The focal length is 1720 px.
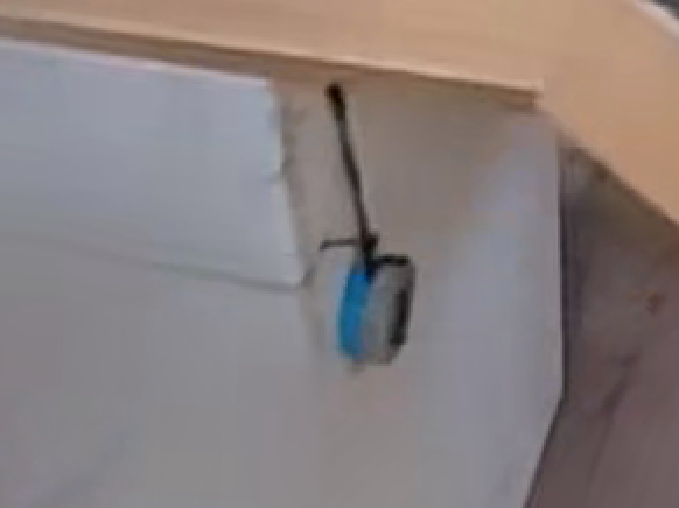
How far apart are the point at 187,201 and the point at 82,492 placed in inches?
12.31

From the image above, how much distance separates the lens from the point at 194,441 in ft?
3.687

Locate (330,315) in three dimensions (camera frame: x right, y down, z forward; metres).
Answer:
(-0.005, 0.036, 1.016)

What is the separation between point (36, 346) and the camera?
1.101 m

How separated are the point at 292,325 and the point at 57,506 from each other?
282 millimetres

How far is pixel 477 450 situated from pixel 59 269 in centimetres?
43.9

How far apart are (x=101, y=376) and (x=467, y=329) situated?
0.981 feet

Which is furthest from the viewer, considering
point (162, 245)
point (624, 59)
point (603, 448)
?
point (603, 448)

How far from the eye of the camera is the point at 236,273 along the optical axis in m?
0.989

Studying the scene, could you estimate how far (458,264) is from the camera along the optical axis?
121.8 centimetres

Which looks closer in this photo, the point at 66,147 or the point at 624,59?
the point at 624,59

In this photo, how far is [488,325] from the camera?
1.341m

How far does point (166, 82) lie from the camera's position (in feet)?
2.893

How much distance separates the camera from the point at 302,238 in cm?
95.0

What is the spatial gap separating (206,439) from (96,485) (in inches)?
4.02

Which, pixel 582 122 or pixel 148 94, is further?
pixel 148 94

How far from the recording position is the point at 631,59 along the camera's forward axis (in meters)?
0.549

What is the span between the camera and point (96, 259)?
3.414 ft

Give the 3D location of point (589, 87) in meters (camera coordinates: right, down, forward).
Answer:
(0.082, -0.055, 0.564)

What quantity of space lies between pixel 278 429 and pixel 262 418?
0.50 inches

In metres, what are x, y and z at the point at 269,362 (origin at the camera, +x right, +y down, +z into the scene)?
(-0.042, 0.066, 1.050)

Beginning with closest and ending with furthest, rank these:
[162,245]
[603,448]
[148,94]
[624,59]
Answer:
[624,59]
[148,94]
[162,245]
[603,448]

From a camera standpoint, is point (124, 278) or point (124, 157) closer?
point (124, 157)
